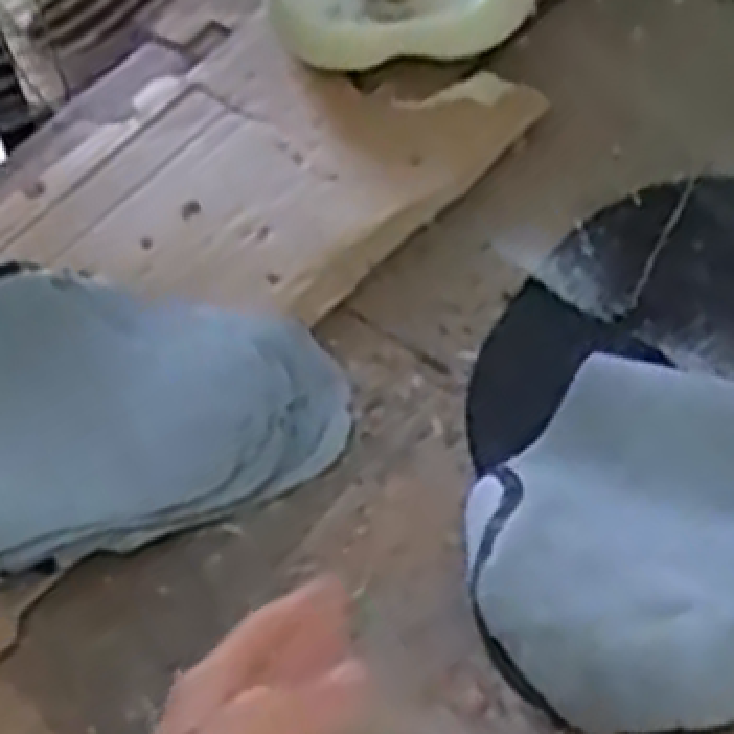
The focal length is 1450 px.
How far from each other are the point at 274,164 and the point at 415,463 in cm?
26.2

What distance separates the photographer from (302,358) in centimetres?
87.9

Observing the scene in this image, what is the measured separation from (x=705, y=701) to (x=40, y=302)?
1.587 ft

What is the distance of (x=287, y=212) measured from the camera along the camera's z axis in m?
0.966

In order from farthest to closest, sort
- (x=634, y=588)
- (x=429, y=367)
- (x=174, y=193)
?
(x=174, y=193) > (x=429, y=367) > (x=634, y=588)

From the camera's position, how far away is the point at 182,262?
957mm

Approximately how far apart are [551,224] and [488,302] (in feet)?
0.244

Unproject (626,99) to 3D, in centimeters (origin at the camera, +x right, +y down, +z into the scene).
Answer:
(18.0, -18.5, 100.5)

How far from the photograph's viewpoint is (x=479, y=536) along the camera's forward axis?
759mm

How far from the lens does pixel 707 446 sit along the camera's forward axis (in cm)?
78.8

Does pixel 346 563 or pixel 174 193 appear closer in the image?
pixel 346 563

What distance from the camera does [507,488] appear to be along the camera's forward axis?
0.794 m

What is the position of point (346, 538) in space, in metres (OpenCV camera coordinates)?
(-0.012, 0.097, 0.816)

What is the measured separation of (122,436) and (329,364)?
0.133m

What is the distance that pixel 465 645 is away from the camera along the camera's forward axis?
2.497ft

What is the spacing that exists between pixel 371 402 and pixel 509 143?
0.225 meters

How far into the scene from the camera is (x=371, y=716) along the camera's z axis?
2.452ft

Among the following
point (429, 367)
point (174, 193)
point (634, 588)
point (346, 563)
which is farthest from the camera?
point (174, 193)

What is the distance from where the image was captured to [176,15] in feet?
3.671

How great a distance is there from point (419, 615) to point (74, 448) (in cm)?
22.0

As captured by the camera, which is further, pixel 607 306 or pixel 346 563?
pixel 607 306

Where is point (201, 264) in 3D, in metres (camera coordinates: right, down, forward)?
(-0.107, -0.066, 0.954)

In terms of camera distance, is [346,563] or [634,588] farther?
[346,563]
